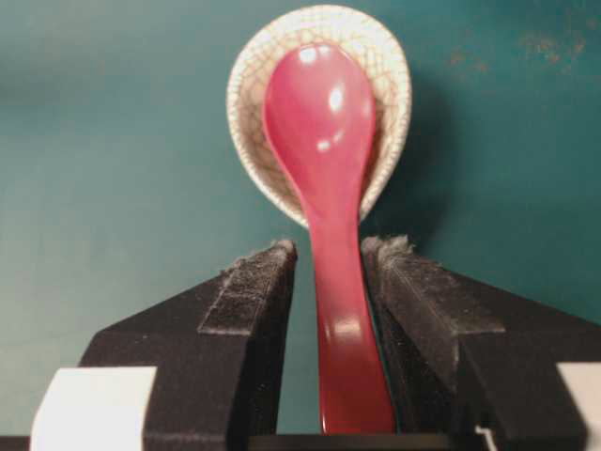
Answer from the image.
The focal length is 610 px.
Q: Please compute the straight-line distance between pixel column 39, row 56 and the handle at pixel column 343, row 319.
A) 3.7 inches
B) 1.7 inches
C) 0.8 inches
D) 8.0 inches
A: D) 8.0 inches
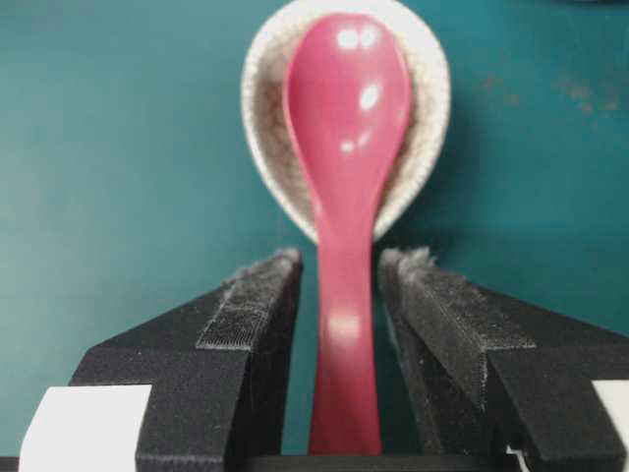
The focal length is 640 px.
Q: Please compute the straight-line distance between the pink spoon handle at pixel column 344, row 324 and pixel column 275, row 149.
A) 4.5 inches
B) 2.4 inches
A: B) 2.4 inches
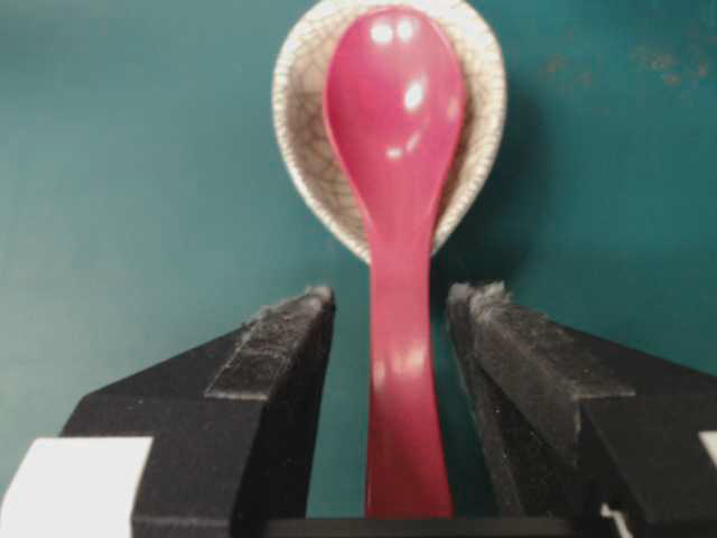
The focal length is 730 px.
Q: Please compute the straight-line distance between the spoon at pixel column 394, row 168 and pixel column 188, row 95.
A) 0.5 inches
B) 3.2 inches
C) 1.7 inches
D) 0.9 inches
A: B) 3.2 inches
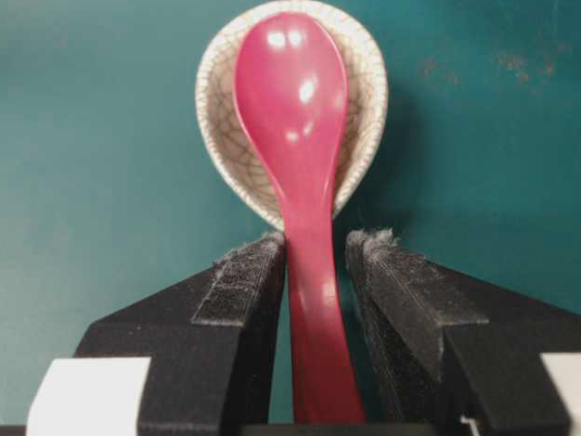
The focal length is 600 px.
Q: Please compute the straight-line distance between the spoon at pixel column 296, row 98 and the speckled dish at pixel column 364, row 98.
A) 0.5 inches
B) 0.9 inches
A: B) 0.9 inches
